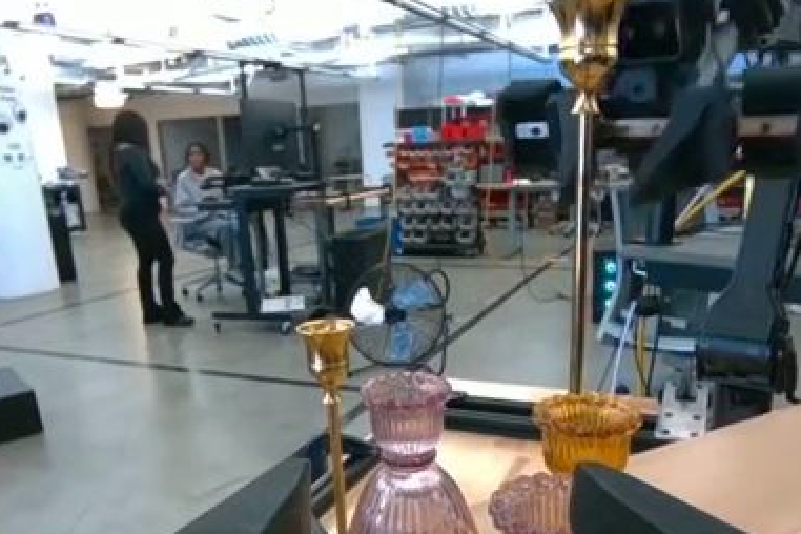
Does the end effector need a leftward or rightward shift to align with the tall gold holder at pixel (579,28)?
Right

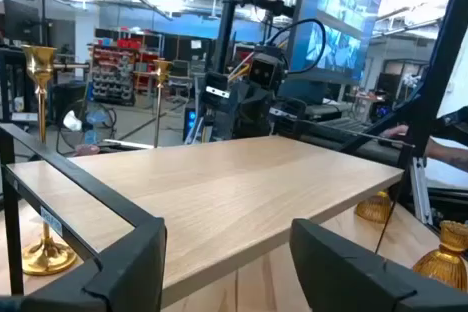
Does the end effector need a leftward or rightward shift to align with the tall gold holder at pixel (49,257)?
Left

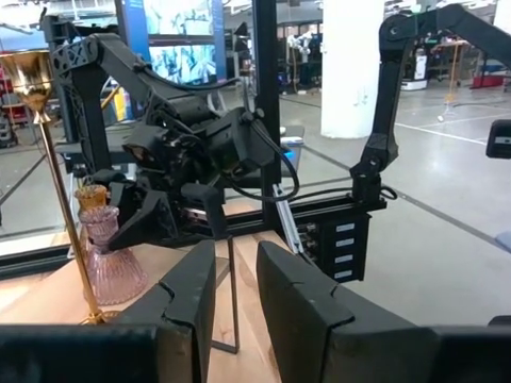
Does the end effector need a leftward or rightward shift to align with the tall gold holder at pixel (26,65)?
Left

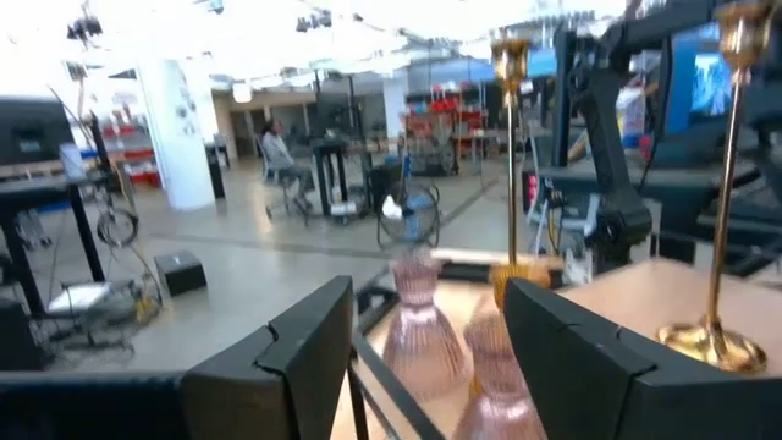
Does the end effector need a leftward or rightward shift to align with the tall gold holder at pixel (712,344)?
Right

